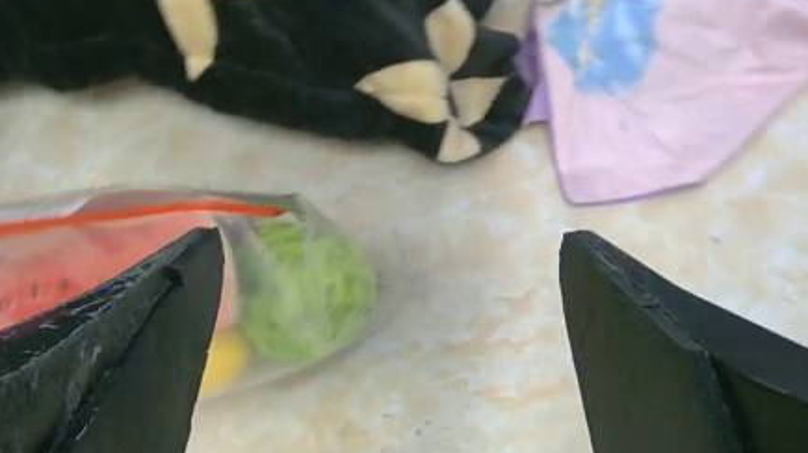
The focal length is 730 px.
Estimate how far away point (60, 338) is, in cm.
8.6
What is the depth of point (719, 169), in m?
0.482
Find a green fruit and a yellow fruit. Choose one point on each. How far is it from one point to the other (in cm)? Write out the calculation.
Green fruit: pixel (309, 286), depth ≈ 36.2 cm
Yellow fruit: pixel (231, 351), depth ≈ 37.6 cm
Offset across the image ≈ 5.6 cm
Depth offset = 37.6 - 36.2 = 1.4 cm
Straight-line distance = √(offset across the image² + depth offset²) = √(5.6² + 1.4²) = 5.8 cm
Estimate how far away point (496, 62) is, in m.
0.535
